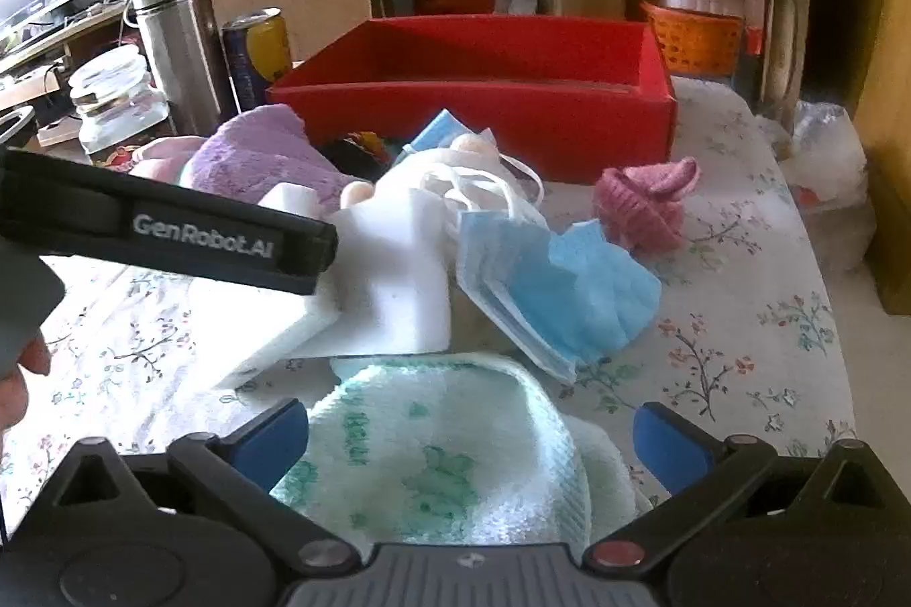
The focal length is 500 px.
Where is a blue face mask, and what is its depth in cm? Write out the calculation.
Pixel: (569, 296)
Edge pixels: (498, 326), (600, 224)
Size in pixels = sqrt((600 - 498)^2 + (326 - 224)^2) = 144 px
True size: about 5.6 cm
Depth = focal length * true size / size in pixels = 500 * 5.6 / 144 = 19.4 cm
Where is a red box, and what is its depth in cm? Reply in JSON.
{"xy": [573, 96], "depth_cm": 28.5}
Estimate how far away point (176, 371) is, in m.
0.237
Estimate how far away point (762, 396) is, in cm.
20.4
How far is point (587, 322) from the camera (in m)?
0.203
